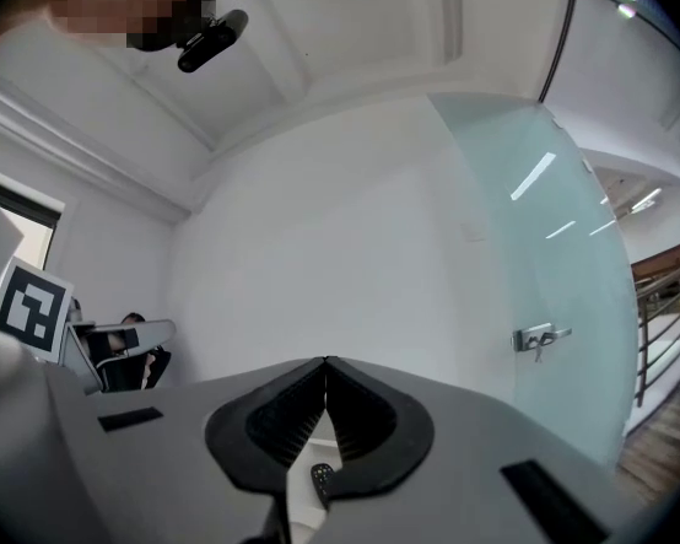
The camera sees the surface at (x=260, y=254) at a depth of 38.5 inches.
From the camera's viewpoint, the closer of the surface at (x=215, y=168) and the surface at (x=163, y=205) is the surface at (x=163, y=205).
Straight-line distance, the surface at (x=411, y=184) to the surface at (x=270, y=168): 36.2 inches.
